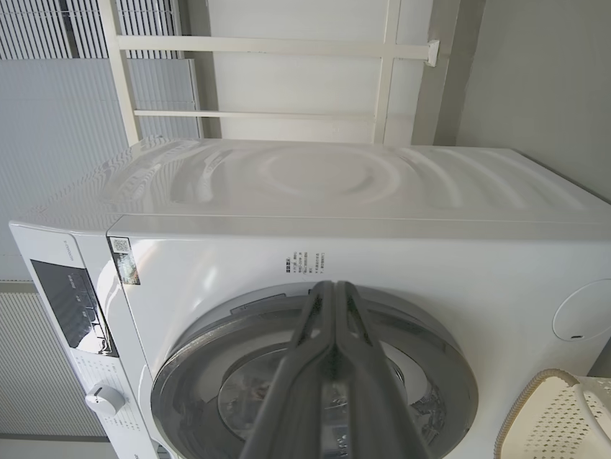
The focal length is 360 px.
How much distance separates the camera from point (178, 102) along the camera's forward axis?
3.660 ft

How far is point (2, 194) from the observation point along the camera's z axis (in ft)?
4.250

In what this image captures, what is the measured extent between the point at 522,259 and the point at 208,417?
469 mm

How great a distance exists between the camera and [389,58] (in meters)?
0.980

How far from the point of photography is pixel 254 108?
1.102 meters

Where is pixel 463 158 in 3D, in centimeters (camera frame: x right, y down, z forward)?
(29.3, -13.2, 63.1)

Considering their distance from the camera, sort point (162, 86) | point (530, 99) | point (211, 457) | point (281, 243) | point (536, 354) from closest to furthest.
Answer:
point (281, 243), point (536, 354), point (211, 457), point (530, 99), point (162, 86)

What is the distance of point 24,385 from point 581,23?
2511 mm

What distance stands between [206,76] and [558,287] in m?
1.048

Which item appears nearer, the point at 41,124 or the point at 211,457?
the point at 211,457

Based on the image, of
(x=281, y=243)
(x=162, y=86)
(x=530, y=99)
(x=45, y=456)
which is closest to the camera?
(x=281, y=243)

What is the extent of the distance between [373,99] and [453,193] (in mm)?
685

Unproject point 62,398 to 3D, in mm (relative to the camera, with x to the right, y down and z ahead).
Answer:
(-1250, 867, 1804)

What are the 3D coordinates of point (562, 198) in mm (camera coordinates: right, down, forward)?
(365, -44, 470)

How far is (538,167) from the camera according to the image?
58.7cm

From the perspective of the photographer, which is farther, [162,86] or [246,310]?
[162,86]

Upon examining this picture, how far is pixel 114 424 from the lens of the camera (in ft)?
1.875

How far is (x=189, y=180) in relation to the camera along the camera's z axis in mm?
514

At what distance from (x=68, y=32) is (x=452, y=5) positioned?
110.8 centimetres

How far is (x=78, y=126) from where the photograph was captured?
1.169m

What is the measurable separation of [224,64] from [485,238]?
3.116 ft

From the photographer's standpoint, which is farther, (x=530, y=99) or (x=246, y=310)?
(x=530, y=99)

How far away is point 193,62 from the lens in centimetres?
105.4
